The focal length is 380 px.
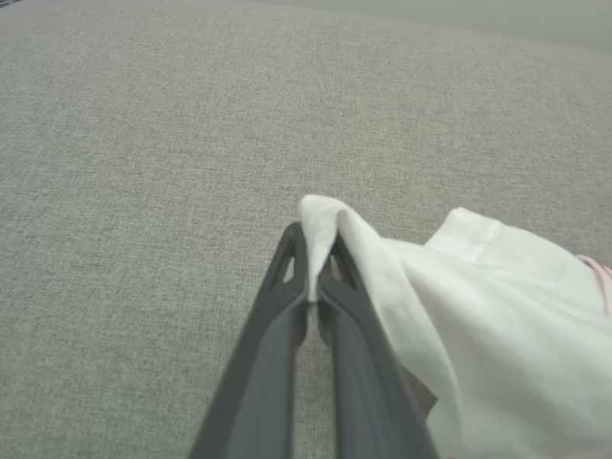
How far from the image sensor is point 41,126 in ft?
0.691

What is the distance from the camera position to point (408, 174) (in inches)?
8.30

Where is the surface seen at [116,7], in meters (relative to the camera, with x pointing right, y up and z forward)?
(-0.182, 0.213, 0.340)

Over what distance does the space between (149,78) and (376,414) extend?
261 millimetres

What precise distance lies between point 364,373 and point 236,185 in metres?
0.146

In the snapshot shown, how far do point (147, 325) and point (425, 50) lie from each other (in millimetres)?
305

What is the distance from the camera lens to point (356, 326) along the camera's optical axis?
7.2 cm

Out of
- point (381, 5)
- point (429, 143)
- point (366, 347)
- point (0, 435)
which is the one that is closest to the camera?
point (366, 347)

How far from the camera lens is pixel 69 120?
0.706ft

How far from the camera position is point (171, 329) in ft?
0.498

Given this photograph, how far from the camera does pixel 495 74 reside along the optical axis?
0.300 m

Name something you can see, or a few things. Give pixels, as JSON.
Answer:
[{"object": "cloth", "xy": [538, 345]}]

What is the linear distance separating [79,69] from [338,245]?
26.1 cm

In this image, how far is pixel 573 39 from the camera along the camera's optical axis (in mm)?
584

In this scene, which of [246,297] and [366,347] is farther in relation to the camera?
[246,297]

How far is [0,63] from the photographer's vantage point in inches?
10.07

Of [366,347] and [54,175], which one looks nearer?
[366,347]

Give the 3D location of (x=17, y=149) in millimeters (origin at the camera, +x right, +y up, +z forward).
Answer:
(-159, 44, 197)
